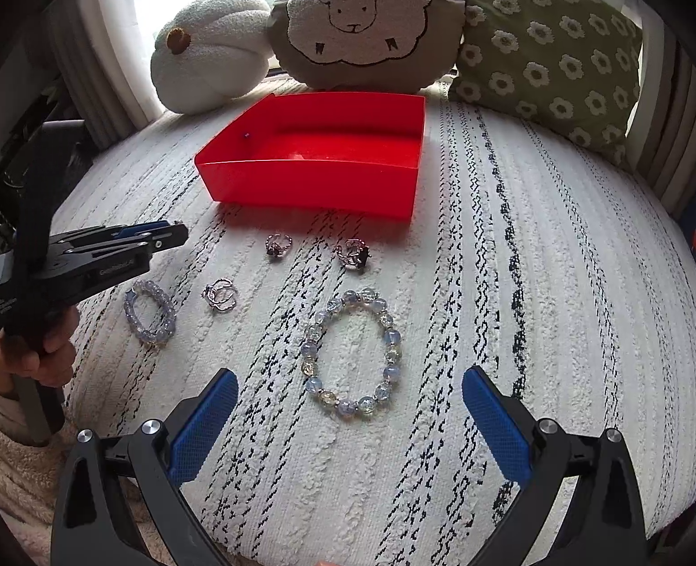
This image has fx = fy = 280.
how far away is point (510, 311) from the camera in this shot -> Maybe 6.6 inches.
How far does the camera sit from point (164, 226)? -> That's 7.2 inches.
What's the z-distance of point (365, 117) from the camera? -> The camera is 11.8 inches from point (365, 117).
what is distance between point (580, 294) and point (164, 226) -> ~13.5 inches
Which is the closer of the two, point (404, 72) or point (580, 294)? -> Looks like point (580, 294).
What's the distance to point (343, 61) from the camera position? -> Point (343, 61) sits about 13.7 inches away.
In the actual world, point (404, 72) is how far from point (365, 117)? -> Best guess: 6.6 inches.
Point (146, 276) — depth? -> It's about 8.4 inches away.
